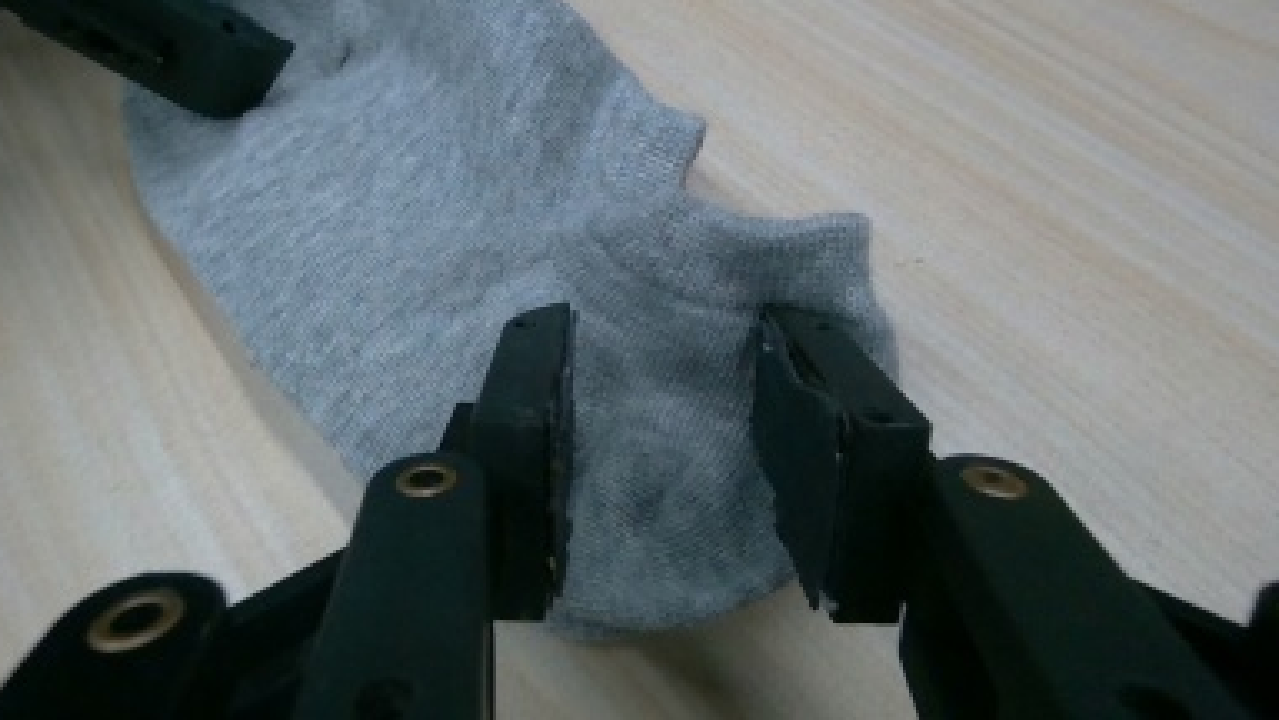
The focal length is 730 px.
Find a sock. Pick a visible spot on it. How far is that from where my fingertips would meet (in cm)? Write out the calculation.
Where the fingertips would meet: pixel (658, 361), depth ≈ 11.2 cm
Sock: pixel (464, 205), depth ≈ 12.1 cm
Forward = object depth - fingertip depth = 12.1 - 11.2 = 0.9 cm
Right of the fingertips ≈ -3.2 cm
Down from the fingertips ≈ -2.6 cm
Straight-line distance = √(forward² + right² + down²) = √(0.9² + (-3.2)² + (-2.6)²) = 4.2 cm
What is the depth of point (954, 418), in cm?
11.5
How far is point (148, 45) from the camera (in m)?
0.123
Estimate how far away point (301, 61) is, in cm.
14.6
